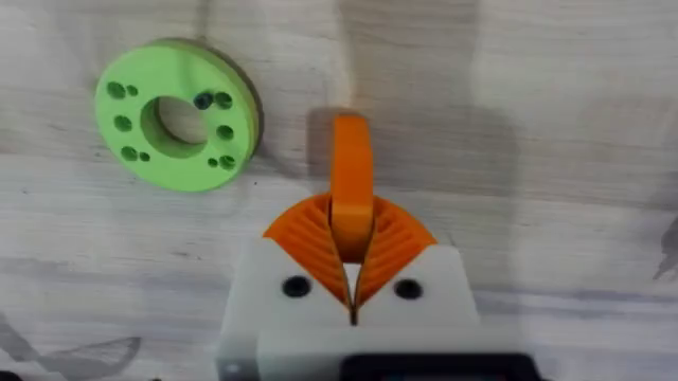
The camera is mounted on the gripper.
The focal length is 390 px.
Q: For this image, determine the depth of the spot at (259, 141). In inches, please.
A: Maybe 9.7 in.
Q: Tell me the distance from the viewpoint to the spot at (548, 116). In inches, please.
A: I'd say 9.3 in.
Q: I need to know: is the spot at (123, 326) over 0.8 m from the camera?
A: Nope.
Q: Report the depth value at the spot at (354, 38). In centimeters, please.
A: That's 21.4 cm.
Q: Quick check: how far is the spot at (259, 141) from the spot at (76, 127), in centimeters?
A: It comes to 11.4 cm.
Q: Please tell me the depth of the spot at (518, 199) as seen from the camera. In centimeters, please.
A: It's about 26.6 cm away.
